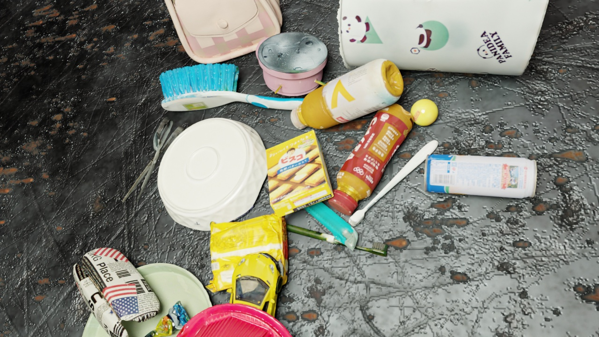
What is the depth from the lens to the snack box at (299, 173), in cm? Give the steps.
Opposite edges: (282, 142), (307, 207)
Actual size across the line of sight ≈ 10.5 cm
Size in the image = √((307 - 282)² + (207 - 142)²) = 70 px
Focal length ≈ 430 px
Depth = focal length × actual size / size in the image = 430 × 10.5 / 70 = 64.5 cm
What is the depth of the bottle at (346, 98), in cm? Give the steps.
Opposite edges: (292, 122), (401, 74)
Actual size across the line of sight ≈ 18.3 cm
Size in the image = √((401 - 292)² + (122 - 74)²) = 119 px
Depth = focal length × actual size / size in the image = 430 × 18.3 / 119 = 66.1 cm
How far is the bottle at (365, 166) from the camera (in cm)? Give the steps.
Opposite edges: (403, 107), (337, 210)
Actual size across the line of sight ≈ 18.0 cm
Size in the image = √((403 - 337)² + (210 - 107)²) = 122 px
Depth = focal length × actual size / size in the image = 430 × 18.0 / 122 = 63.4 cm
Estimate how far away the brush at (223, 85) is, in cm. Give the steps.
Opposite edges: (161, 101), (302, 100)
Actual size across the line of sight ≈ 25.8 cm
Size in the image = √((302 - 161)² + (101 - 100)²) = 141 px
Depth = focal length × actual size / size in the image = 430 × 25.8 / 141 = 78.7 cm
